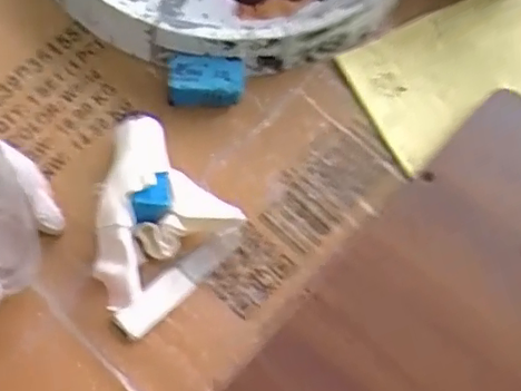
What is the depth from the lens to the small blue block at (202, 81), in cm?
45.0
